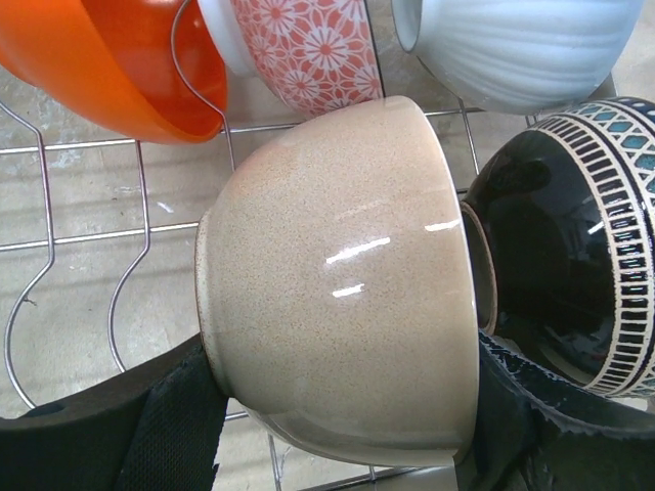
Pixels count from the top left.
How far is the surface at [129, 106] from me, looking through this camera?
The surface at [129, 106] sits about 14.6 cm away.
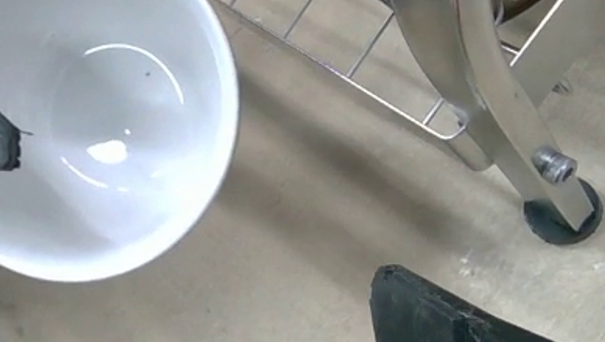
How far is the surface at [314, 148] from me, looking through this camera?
The surface at [314, 148] sits about 31.4 cm away.
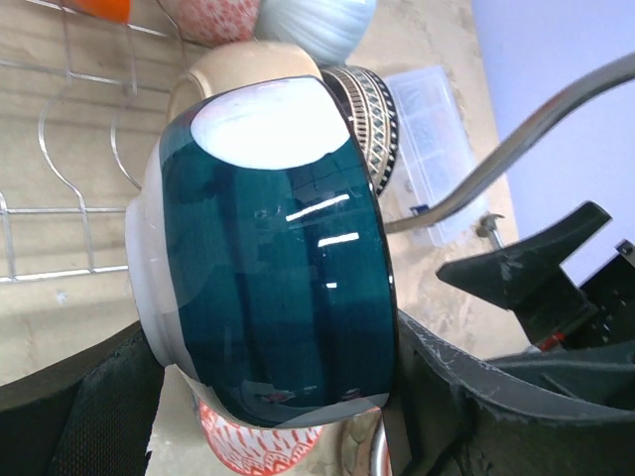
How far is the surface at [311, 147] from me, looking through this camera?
The surface at [311, 147] sits about 10.2 cm away.
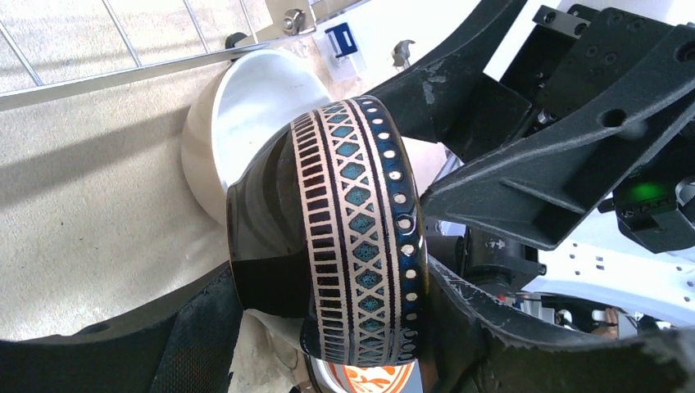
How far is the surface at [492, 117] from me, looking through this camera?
The surface at [492, 117] sits about 20.3 cm away.
